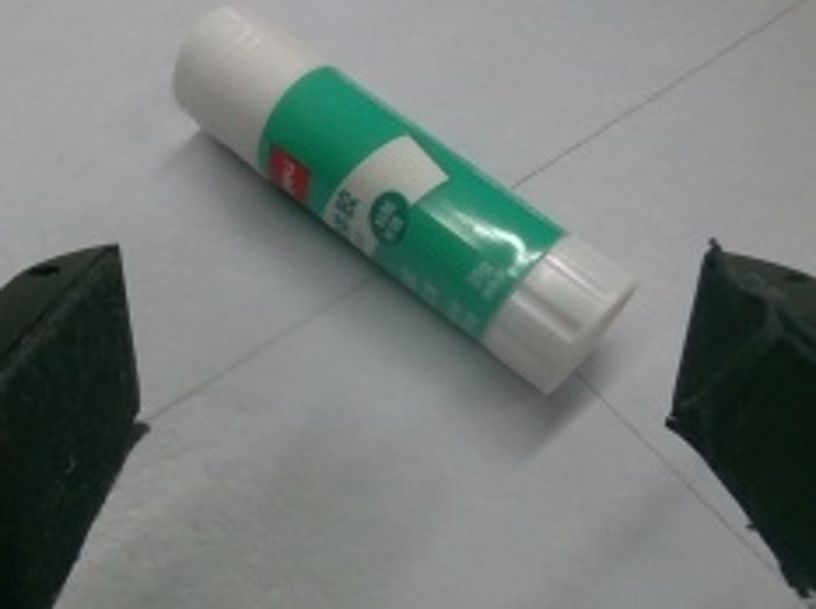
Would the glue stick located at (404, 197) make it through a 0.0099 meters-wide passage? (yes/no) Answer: no
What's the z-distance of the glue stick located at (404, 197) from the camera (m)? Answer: 0.131
